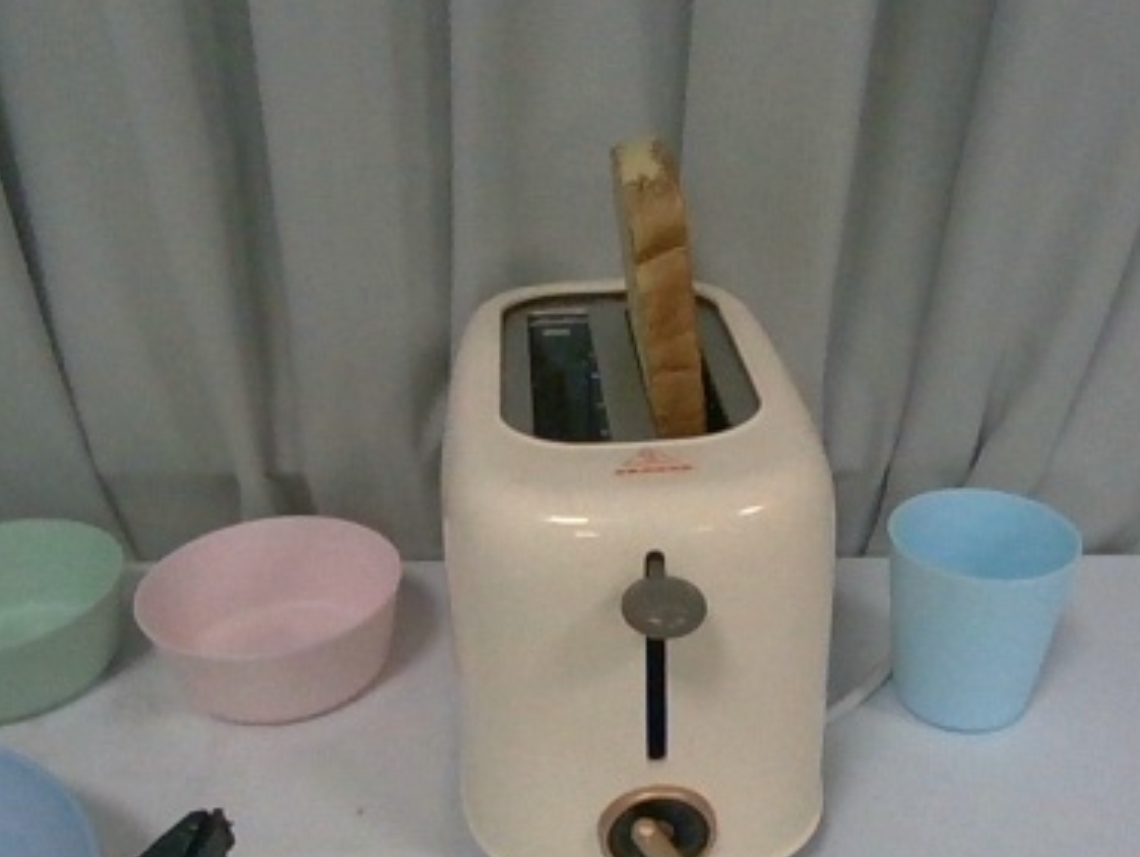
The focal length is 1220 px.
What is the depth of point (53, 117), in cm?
52.5
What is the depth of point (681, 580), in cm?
35.3
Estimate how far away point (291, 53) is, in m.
0.483
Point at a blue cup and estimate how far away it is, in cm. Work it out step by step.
Position in the image: (986, 629)
Edge pixels: (984, 489), (984, 730)
Span in pixels = 730 - 489 = 241 px
Physical span ≈ 10.4 cm
Distance from the camera = focal length · physical span / span in pixels = 1220 · 10.4 / 241 = 52.6 cm
